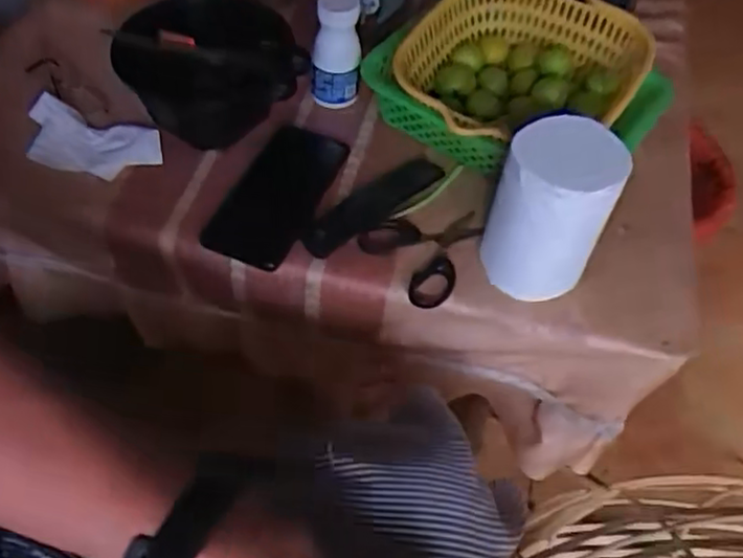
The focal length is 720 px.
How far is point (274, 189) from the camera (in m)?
0.638
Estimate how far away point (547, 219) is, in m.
0.518
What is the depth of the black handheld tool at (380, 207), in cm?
63.0
